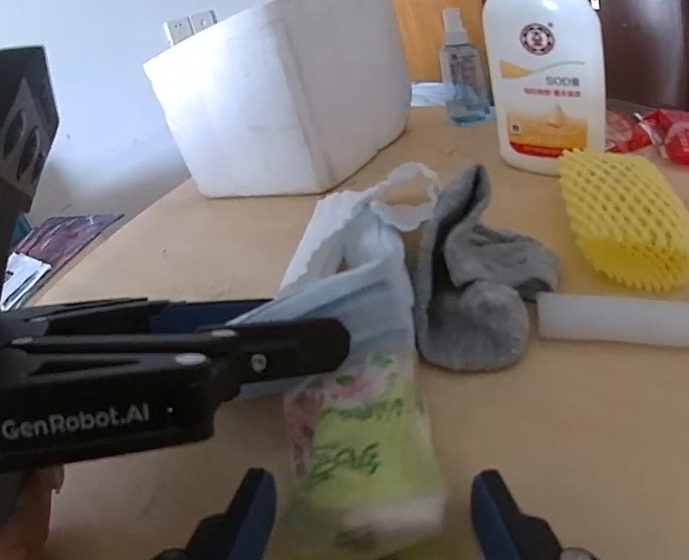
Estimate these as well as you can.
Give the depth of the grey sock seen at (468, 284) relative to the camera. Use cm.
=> 15.6
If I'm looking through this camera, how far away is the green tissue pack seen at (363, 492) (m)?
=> 0.099
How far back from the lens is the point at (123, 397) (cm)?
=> 7.6
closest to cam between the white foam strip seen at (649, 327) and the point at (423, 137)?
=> white foam strip seen at (649, 327)
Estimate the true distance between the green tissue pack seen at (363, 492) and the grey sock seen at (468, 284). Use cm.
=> 8.8
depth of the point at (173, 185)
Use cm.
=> 117.2
